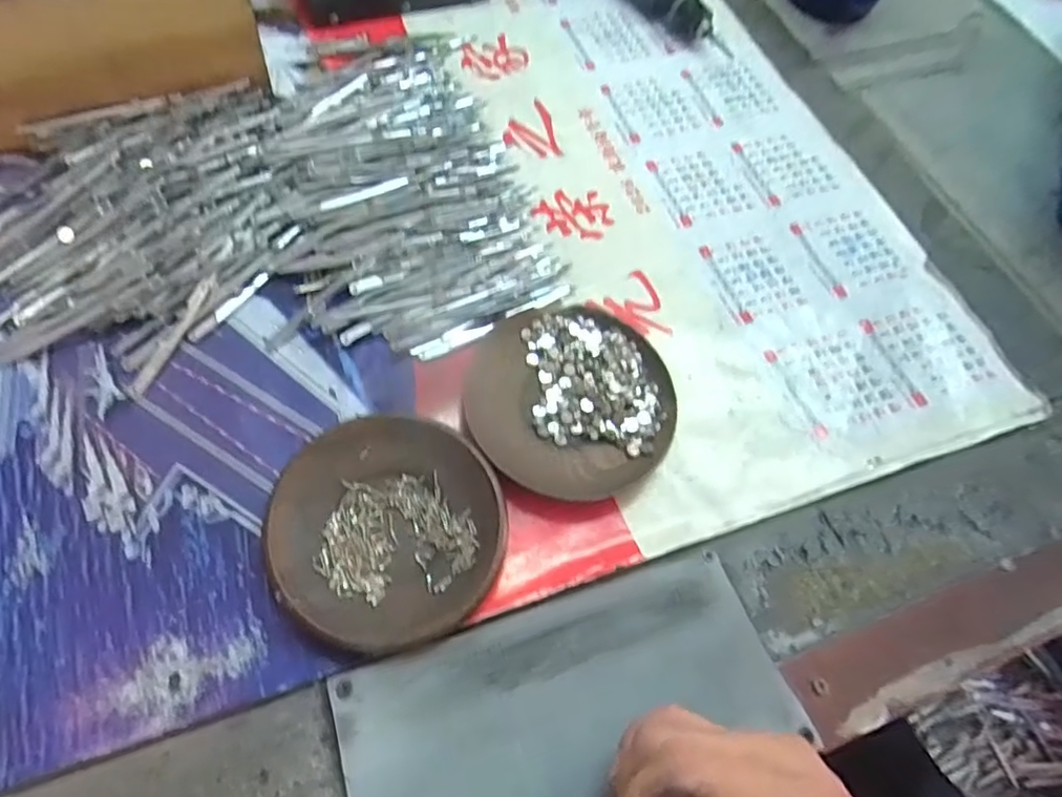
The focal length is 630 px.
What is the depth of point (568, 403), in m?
0.344
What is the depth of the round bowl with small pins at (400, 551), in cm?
31.2
